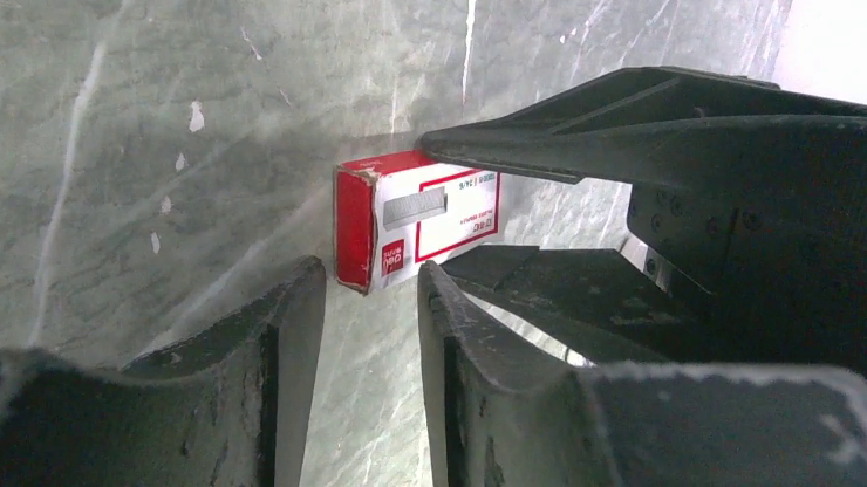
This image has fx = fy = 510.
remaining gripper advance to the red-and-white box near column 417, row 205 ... 19 mm
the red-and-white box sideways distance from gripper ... 14 mm right
